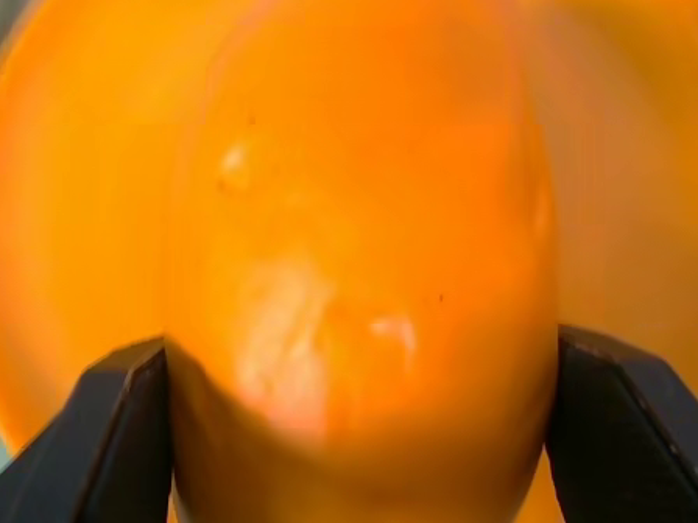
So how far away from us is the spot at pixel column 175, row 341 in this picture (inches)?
about 3.2 in
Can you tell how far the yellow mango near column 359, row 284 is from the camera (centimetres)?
about 7.1 cm
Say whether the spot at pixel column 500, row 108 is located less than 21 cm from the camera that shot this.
yes
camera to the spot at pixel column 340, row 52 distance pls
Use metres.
about 0.079 m
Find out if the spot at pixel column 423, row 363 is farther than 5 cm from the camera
yes
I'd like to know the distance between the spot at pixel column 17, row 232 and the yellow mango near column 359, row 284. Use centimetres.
about 12.4 cm
